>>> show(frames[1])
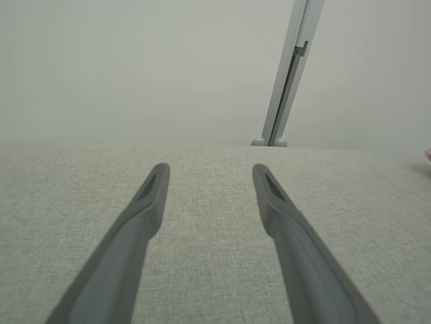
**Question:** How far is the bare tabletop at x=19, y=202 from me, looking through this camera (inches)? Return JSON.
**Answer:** {"answer_in": 7.3}

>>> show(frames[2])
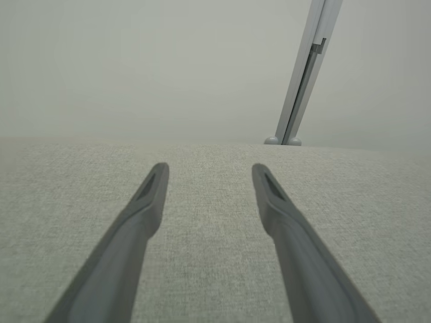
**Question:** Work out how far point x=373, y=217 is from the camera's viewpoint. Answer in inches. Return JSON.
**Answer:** {"answer_in": 7.5}

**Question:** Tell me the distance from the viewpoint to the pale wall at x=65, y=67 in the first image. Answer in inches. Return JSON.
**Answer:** {"answer_in": 18.9}

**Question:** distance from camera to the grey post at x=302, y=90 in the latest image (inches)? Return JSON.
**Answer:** {"answer_in": 22.0}

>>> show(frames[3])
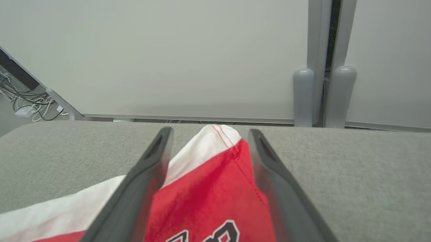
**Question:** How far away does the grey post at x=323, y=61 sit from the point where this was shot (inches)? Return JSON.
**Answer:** {"answer_in": 13.5}

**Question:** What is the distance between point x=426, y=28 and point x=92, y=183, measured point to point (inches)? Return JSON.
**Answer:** {"answer_in": 18.8}

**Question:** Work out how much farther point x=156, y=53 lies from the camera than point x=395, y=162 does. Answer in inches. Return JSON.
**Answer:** {"answer_in": 11.9}

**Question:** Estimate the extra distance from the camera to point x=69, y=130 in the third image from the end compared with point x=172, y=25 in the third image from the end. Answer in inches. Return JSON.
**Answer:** {"answer_in": 4.0}

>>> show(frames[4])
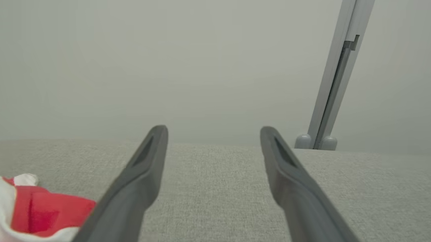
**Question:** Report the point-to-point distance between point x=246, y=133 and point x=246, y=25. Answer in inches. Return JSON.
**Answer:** {"answer_in": 10.5}

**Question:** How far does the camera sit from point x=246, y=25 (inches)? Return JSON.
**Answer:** {"answer_in": 20.5}

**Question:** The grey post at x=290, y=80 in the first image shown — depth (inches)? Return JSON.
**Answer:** {"answer_in": 22.1}

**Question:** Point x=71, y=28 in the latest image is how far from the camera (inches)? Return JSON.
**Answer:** {"answer_in": 20.8}

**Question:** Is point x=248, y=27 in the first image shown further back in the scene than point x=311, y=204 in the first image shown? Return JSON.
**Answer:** {"answer": true}

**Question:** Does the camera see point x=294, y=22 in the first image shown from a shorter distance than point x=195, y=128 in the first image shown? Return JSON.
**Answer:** {"answer": true}

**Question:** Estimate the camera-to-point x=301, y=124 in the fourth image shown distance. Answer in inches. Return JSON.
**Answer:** {"answer_in": 24.6}

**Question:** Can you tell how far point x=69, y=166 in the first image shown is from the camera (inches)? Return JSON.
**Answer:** {"answer_in": 9.4}

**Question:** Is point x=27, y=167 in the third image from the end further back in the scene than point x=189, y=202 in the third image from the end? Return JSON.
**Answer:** {"answer": true}

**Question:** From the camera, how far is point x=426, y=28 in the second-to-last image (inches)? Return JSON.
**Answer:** {"answer_in": 10.2}

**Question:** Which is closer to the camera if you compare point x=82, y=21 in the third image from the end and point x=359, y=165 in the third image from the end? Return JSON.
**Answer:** {"answer": "point x=359, y=165 in the third image from the end"}

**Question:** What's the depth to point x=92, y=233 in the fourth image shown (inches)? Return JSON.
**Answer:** {"answer_in": 2.4}

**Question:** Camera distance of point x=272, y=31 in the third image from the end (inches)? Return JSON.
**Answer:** {"answer_in": 18.5}

